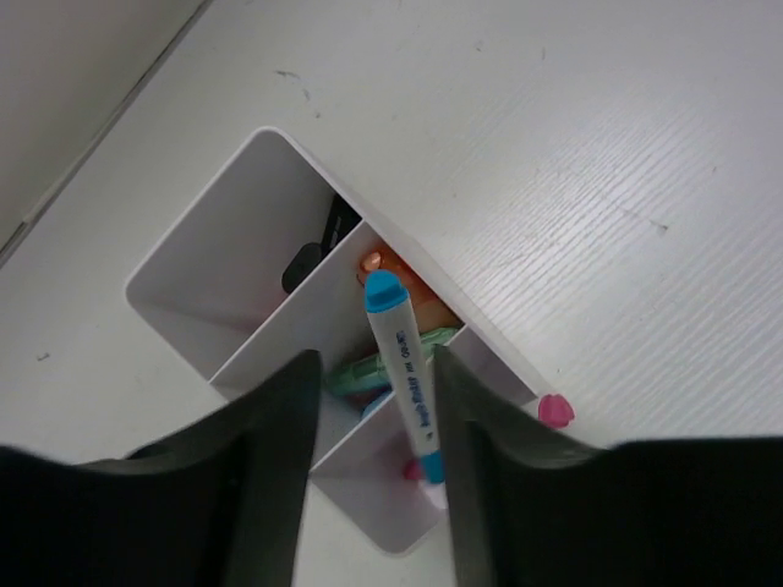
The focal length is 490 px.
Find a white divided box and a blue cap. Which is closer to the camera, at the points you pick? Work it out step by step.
White divided box: pixel (208, 290), depth ≈ 22.1 cm
Blue cap: pixel (384, 290), depth ≈ 15.4 cm
Compare the depths: 15.4 < 22.1
Closer to the camera: blue cap
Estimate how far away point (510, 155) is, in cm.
27.9
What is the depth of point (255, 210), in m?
0.207
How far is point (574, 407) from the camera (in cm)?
24.3
